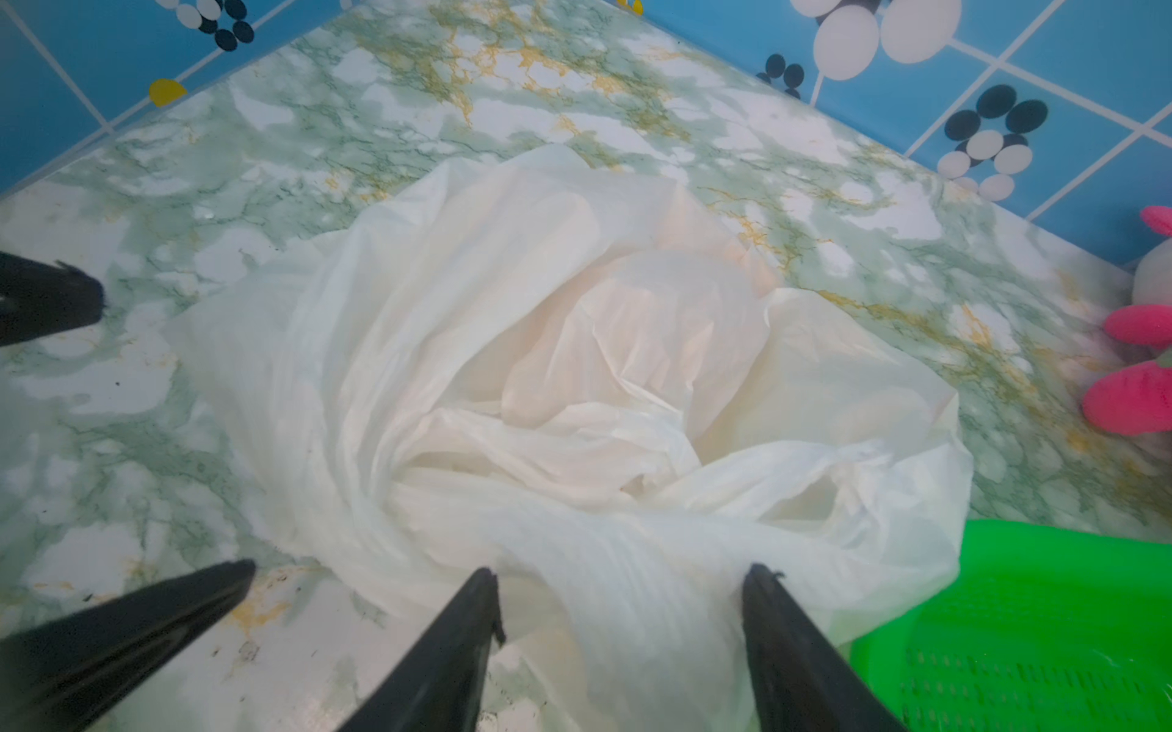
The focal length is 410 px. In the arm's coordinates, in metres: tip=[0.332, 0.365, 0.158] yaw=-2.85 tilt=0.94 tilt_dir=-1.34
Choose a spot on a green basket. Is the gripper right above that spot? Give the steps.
Green basket: at (1039, 649)
Where the gripper would land: (613, 586)
Offset right in the picture ≈ 0.238 m
Offset up in the picture ≈ -0.033 m
Picture right, in the arm's axes = (cos(yaw), sin(yaw)) = (cos(-2.85), sin(-2.85)) = (-0.958, -0.287)
Picture up, in the arm's axes = (-sin(yaw), cos(yaw)) = (0.287, -0.958)
Move = offset right * picture right + offset up * picture up = 0.238 * (-0.958, -0.287) + (-0.033) * (0.287, -0.958) = (-0.237, -0.037) m
New position = tip + move = (0.332, 0.365) + (-0.237, -0.037) = (0.095, 0.328) m
Distance to move = sqrt((-0.237)^2 + (-0.037)^2) = 0.240 m
Lined up (within 0.02 m)? 0.240 >= 0.02, so no
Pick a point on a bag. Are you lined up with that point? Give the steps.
Bag: at (384, 357)
Where the gripper would land: (613, 586)
Offset right in the picture ≈ -0.065 m
Offset up in the picture ≈ 0.055 m
Picture right, in the arm's axes = (cos(yaw), sin(yaw)) = (cos(-2.85), sin(-2.85)) = (-0.958, -0.287)
Picture up, in the arm's axes = (-sin(yaw), cos(yaw)) = (0.287, -0.958)
Move = offset right * picture right + offset up * picture up = -0.065 * (-0.958, -0.287) + 0.055 * (0.287, -0.958) = (0.078, -0.034) m
New position = tip + move = (0.332, 0.365) + (0.078, -0.034) = (0.410, 0.331) m
Distance to move = sqrt(0.078^2 + (-0.034)^2) = 0.085 m
Lined up (within 0.02 m)? 0.085 >= 0.02, so no
